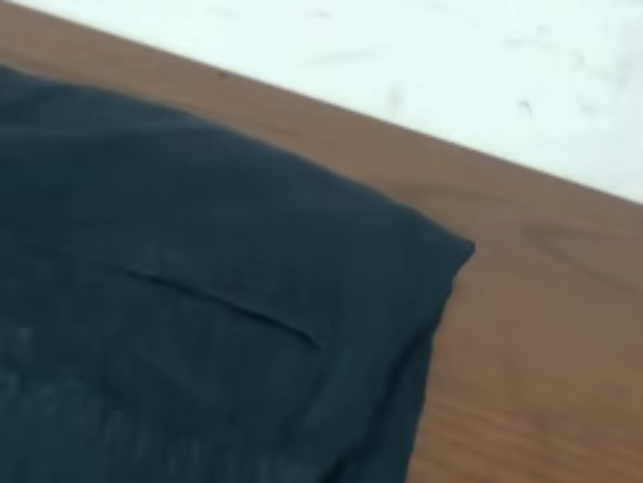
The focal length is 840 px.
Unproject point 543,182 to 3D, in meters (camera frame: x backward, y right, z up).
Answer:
(-0.580, 0.157, 0.042)

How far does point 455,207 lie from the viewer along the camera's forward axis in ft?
1.696

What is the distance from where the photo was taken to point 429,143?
58.6cm

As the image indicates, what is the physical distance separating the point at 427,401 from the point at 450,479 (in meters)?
0.043

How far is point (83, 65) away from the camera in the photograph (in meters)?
0.568

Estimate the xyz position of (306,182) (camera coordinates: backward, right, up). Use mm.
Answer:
(-396, -6, 27)

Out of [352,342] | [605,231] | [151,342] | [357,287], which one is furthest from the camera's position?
[605,231]

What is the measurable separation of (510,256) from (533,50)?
156mm

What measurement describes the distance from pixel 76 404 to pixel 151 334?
3.7 centimetres

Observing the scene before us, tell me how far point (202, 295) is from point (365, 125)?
303 mm

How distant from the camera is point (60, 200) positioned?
12.98 inches

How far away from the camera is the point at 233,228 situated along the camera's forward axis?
343 millimetres

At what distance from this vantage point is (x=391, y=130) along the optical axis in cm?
59.1

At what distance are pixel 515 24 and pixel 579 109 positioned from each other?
73 millimetres

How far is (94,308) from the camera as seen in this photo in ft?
0.966

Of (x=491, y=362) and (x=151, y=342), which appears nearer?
(x=151, y=342)

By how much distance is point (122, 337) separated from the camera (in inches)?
11.39

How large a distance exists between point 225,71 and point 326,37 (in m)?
0.078

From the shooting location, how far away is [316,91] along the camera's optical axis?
604 millimetres

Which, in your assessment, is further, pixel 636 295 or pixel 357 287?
pixel 636 295

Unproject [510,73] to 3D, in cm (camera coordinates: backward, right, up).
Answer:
(-56.4, 12.8, 11.3)

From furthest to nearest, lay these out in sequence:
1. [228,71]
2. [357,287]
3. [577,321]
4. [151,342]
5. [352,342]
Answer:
1. [228,71]
2. [577,321]
3. [357,287]
4. [352,342]
5. [151,342]
